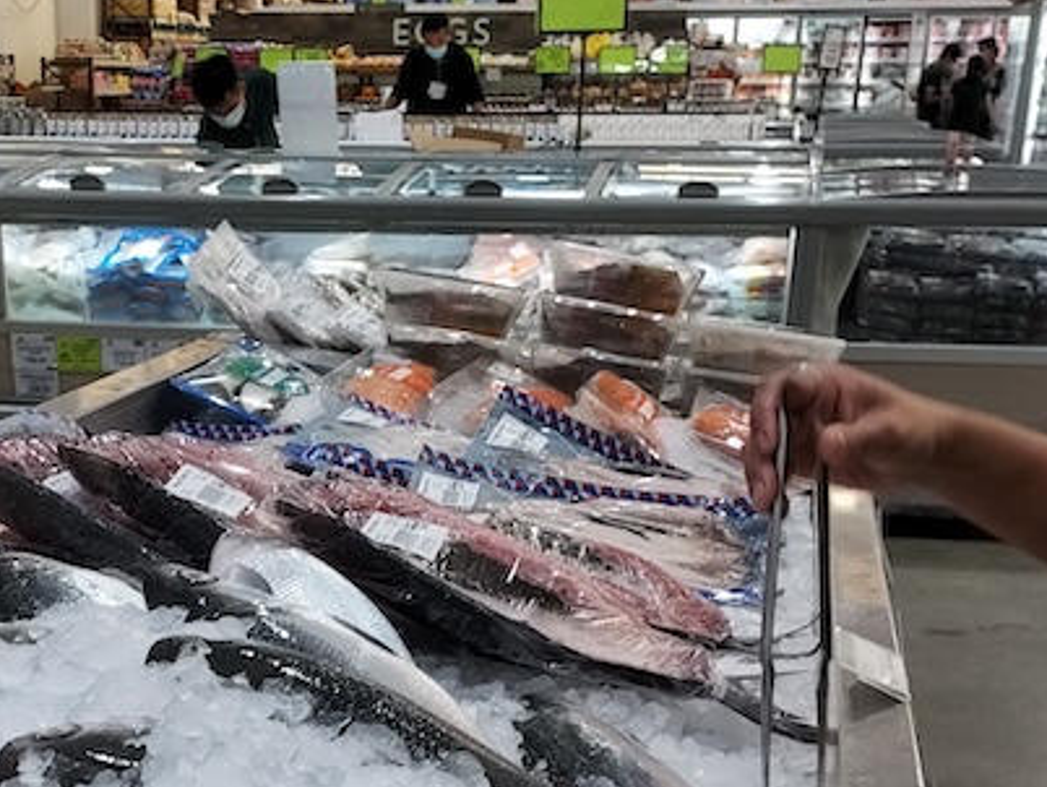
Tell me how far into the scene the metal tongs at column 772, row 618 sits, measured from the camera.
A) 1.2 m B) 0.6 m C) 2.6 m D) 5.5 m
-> A
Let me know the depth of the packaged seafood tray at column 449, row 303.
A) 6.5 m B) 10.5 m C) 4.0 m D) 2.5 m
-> D
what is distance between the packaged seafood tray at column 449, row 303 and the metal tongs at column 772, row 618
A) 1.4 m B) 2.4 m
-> A
